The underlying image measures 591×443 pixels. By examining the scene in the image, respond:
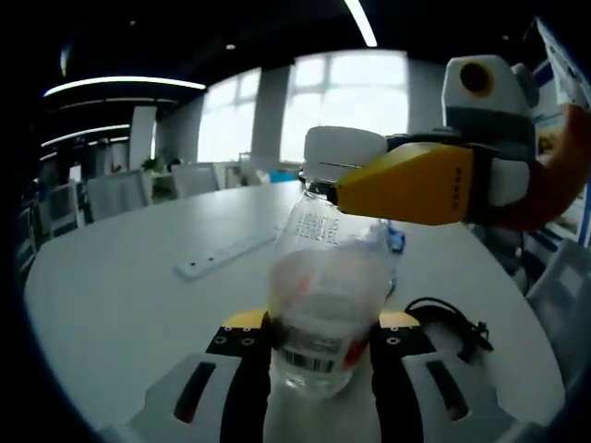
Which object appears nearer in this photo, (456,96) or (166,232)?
(456,96)

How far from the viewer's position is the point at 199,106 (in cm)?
325.2

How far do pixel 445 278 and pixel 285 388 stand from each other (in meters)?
0.33

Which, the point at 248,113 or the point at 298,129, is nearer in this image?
the point at 298,129

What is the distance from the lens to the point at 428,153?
4.9 centimetres

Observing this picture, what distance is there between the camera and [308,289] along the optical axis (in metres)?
0.07

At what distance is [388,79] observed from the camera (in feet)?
6.09

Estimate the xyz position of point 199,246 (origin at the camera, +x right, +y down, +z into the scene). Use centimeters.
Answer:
(-22.4, 3.7, 33.6)

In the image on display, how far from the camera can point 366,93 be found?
2034 millimetres

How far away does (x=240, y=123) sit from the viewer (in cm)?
294.6

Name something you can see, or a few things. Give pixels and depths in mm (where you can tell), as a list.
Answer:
- white power strip (227, 257): 319 mm
- white table (121, 285)
- white cap (345, 150): 61 mm
- black cable (448, 329)
- clear plastic bottle (326, 296)

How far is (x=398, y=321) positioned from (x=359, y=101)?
8.766ft

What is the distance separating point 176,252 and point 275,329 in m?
0.32

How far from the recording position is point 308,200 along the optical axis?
8.0cm

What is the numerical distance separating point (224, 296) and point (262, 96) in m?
3.39

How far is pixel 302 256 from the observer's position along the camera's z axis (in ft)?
0.25

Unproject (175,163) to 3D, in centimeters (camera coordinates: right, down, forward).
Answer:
(-224.2, -103.6, 247.1)

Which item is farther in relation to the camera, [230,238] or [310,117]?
[310,117]
